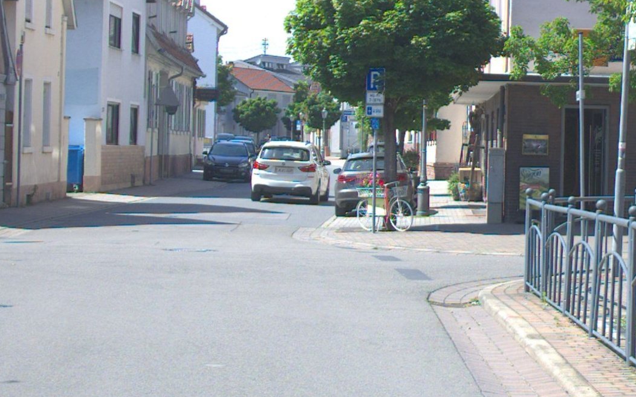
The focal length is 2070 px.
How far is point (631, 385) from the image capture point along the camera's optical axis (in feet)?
40.2

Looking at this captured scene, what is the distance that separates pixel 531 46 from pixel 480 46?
2.15m

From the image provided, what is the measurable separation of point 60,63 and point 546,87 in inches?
523

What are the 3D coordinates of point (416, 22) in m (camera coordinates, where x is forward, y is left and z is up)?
(37.48, -1.79, 3.17)

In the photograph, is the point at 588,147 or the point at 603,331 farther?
the point at 588,147

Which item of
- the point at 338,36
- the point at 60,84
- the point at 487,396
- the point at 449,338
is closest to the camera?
the point at 487,396

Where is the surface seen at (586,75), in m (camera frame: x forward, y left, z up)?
(39.80, -5.18, 2.36)

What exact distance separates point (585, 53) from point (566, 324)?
64.3ft

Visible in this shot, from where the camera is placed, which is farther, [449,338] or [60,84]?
[60,84]

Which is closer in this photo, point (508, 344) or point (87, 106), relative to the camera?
point (508, 344)

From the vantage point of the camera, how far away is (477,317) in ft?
63.0

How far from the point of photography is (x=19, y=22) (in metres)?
43.9

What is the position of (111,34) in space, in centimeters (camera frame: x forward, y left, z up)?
(5795, 575, 455)

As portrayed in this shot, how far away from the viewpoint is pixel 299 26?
128ft

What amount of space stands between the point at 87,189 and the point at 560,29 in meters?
16.2

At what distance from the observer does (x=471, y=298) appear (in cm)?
2186

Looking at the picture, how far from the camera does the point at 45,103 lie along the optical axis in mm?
47640

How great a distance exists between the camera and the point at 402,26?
37328 millimetres

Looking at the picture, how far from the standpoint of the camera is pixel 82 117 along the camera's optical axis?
51.4 meters

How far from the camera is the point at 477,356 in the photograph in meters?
14.9

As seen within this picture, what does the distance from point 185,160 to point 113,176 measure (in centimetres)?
1946

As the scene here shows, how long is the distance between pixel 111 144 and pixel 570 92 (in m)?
23.7

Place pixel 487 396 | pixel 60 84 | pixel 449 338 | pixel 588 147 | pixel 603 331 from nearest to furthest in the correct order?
pixel 487 396, pixel 603 331, pixel 449 338, pixel 588 147, pixel 60 84
